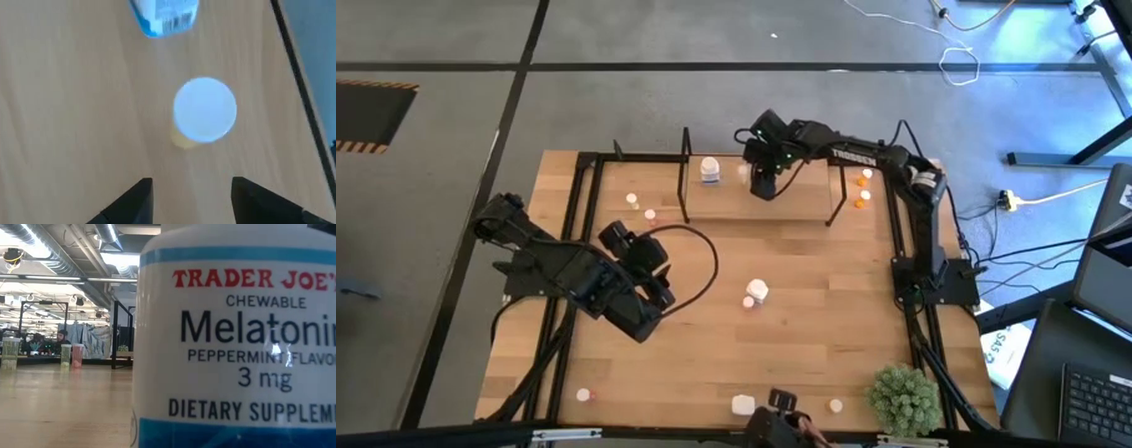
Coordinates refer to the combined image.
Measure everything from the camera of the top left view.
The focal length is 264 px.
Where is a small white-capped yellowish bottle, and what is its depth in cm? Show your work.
Location: (204, 110)
Edge pixels: (202, 143), (206, 77)
Apparent span = √((206 - 202)² + (143 - 77)²) = 66 px
Physical span ≈ 2.7 cm
Distance = focal length · physical span / apparent span = 264 · 2.7 / 66 = 10.8 cm
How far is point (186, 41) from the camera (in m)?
0.169
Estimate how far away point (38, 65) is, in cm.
16.2
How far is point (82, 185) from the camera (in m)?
0.157
